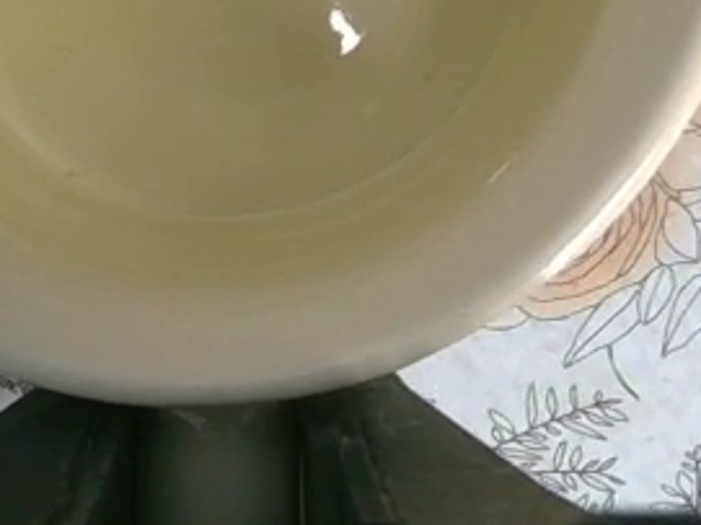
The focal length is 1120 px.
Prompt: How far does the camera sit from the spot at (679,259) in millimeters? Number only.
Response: 200

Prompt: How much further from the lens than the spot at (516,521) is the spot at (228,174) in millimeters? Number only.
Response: 35

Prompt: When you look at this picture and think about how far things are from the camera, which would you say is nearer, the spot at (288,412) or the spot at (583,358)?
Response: spot at (288,412)

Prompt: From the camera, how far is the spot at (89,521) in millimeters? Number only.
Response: 84

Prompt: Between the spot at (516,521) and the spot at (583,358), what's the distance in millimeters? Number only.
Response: 133

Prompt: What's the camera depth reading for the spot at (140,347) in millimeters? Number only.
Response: 100

